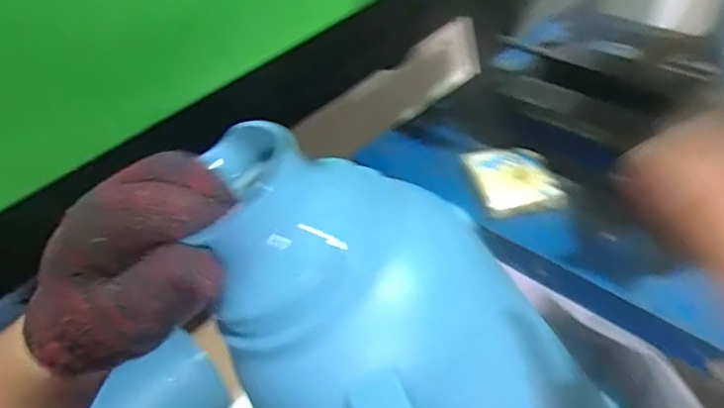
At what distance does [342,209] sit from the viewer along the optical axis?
0.257m

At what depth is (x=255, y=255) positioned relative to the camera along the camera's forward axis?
0.247m

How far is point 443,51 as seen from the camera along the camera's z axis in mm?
1268

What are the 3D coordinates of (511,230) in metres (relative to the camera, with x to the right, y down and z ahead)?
(0.167, 0.029, 0.630)

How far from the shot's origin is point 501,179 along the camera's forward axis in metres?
0.651

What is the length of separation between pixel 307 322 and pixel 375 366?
0.036 metres

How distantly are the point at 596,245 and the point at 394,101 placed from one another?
606 millimetres

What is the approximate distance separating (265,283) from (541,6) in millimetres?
1406

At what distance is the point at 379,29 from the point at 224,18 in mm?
337

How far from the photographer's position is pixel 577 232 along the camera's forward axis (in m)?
0.618

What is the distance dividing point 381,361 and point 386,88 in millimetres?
881

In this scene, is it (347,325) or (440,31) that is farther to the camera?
(440,31)

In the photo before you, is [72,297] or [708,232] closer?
[708,232]

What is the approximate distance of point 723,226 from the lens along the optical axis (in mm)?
179

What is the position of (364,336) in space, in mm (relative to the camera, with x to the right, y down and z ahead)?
(1, 58, 246)

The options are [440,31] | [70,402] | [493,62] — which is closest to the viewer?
[70,402]

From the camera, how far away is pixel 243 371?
272 mm

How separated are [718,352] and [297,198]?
0.450 m

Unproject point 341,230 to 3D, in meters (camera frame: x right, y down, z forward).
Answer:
(-0.009, 0.012, 0.256)

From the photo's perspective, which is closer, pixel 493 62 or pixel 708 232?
pixel 708 232

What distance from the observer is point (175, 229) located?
244 millimetres

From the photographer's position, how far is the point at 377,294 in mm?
254

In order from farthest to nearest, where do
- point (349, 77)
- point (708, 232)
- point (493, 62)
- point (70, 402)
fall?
1. point (349, 77)
2. point (493, 62)
3. point (70, 402)
4. point (708, 232)
